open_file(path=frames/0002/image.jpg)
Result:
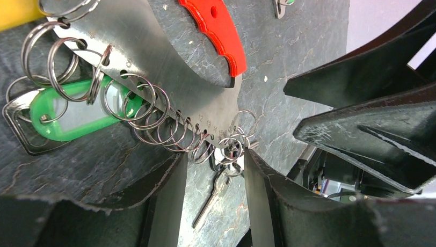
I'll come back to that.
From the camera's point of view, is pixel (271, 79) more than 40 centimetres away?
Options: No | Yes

No

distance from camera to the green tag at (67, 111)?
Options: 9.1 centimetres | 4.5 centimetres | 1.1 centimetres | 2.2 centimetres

9.1 centimetres

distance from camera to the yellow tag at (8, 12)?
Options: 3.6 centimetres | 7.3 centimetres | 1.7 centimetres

7.3 centimetres

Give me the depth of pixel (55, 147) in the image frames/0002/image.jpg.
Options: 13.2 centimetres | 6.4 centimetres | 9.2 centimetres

9.2 centimetres

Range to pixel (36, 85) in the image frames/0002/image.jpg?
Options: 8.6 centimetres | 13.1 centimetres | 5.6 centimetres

8.6 centimetres

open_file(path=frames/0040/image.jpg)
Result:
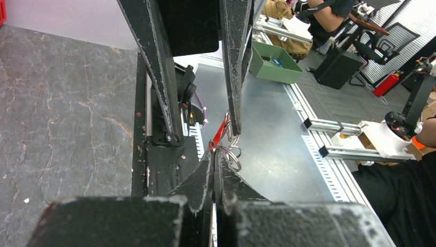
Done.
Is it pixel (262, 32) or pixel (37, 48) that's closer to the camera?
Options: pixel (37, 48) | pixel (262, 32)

pixel (37, 48)

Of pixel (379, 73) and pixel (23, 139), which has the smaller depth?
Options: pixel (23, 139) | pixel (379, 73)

pixel (23, 139)

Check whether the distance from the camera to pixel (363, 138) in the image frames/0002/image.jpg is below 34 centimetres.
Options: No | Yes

Yes

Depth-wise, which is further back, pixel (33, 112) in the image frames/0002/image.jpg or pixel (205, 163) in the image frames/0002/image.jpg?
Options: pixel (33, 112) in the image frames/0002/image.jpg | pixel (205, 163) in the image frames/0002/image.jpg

pixel (205, 163) in the image frames/0002/image.jpg

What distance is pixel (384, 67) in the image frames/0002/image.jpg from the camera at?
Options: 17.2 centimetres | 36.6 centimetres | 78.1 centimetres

17.2 centimetres

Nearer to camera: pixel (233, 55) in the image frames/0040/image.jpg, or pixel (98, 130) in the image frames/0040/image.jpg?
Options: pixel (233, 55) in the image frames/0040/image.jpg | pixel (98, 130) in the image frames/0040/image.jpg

pixel (233, 55) in the image frames/0040/image.jpg

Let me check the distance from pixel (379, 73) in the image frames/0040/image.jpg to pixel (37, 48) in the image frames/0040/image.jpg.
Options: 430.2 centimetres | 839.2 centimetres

430.2 centimetres

